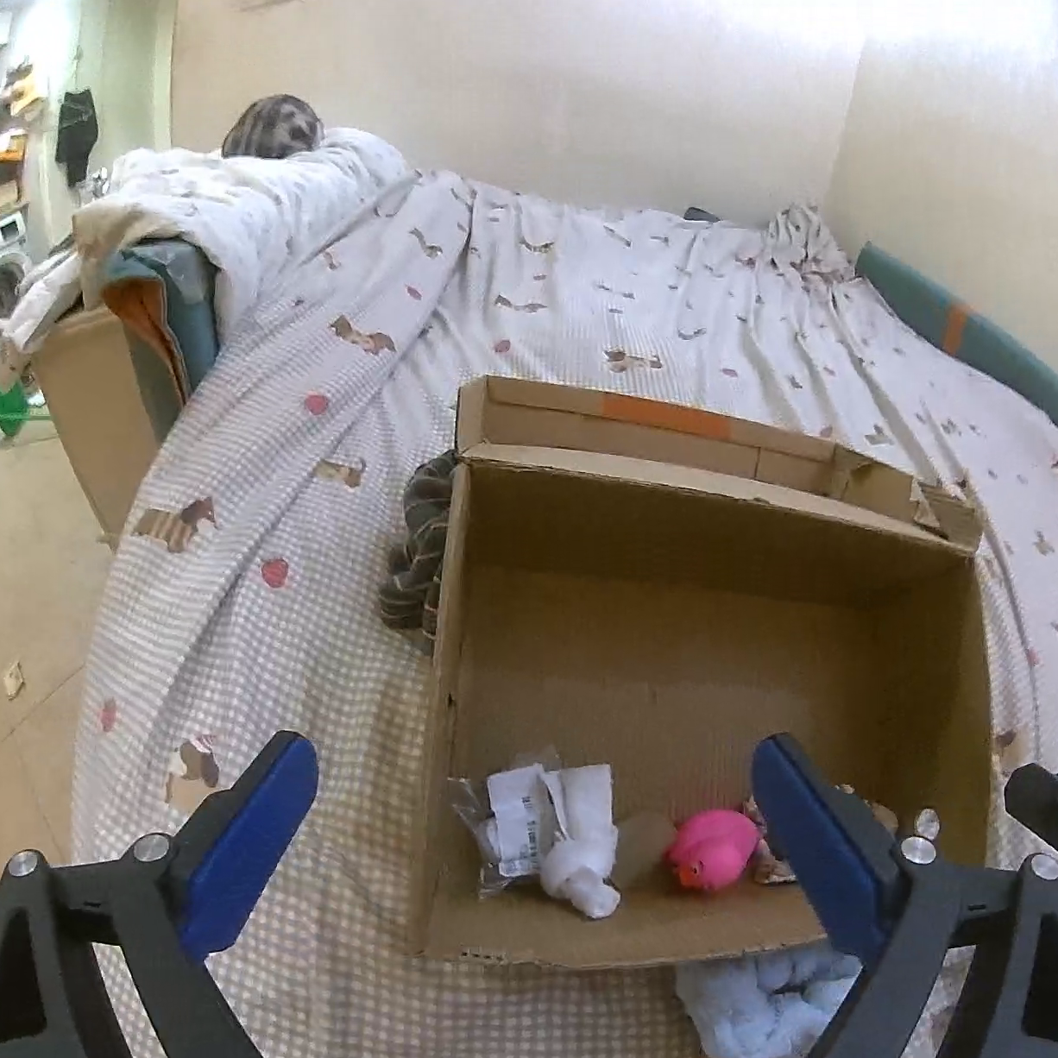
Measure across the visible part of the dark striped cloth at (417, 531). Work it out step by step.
True size: about 11.2 cm
Opposite edges: (404, 634), (426, 462)
Size in the image = sqrt((426 - 404)^2 + (634 - 462)^2) = 173 px
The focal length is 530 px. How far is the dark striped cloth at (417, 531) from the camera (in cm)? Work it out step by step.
Depth = focal length * true size / size in the image = 530 * 11.2 / 173 = 34.3 cm
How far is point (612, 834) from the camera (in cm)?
23.3
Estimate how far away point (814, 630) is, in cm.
31.2
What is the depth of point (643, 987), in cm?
19.7
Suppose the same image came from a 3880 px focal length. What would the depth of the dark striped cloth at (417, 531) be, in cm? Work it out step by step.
Depth = focal length * true size / size in the image = 3880 * 11.2 / 173 = 251.2 cm
